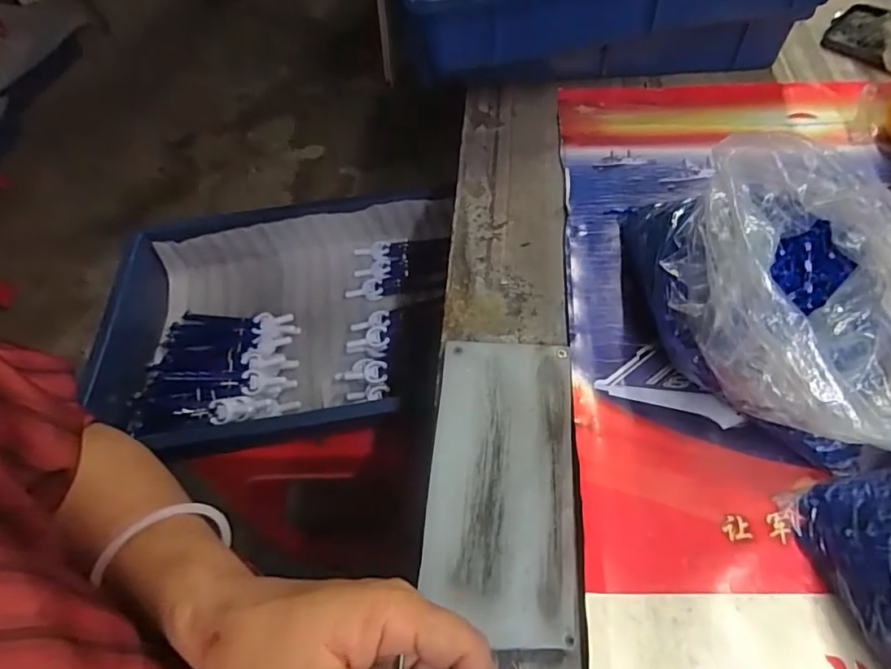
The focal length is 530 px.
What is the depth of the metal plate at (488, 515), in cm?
35.3
